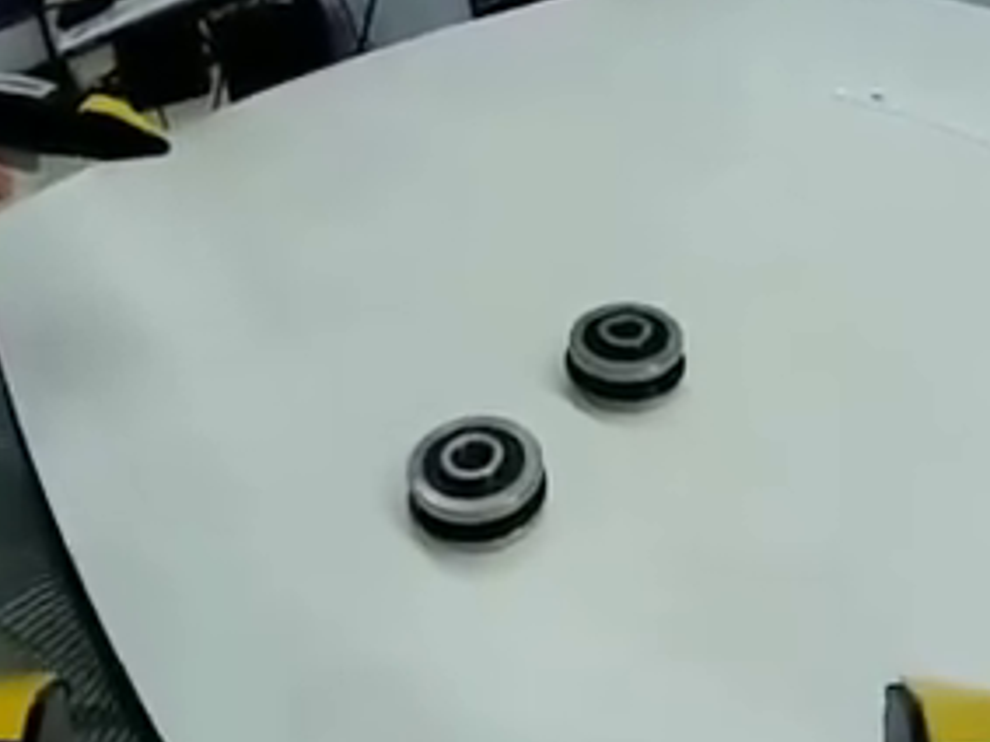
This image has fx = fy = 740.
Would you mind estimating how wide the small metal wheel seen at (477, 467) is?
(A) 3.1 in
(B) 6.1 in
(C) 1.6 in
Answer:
(C) 1.6 in
